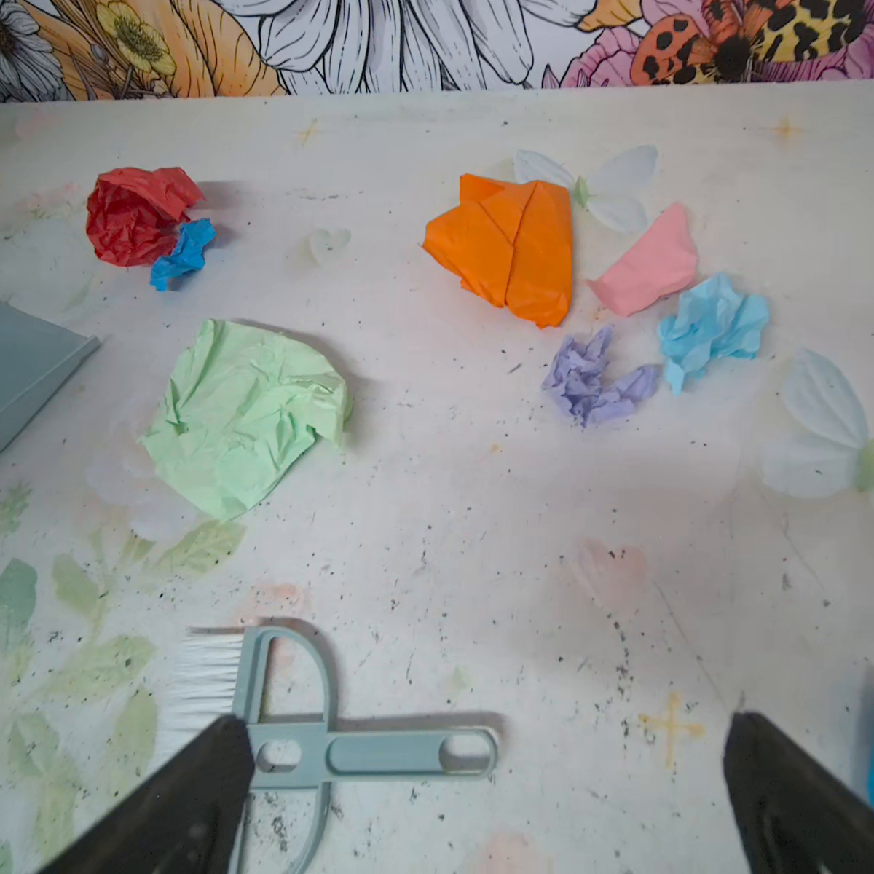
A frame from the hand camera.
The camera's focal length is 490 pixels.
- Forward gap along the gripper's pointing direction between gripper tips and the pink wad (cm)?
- 25.5 cm.
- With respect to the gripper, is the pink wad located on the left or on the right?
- Right.
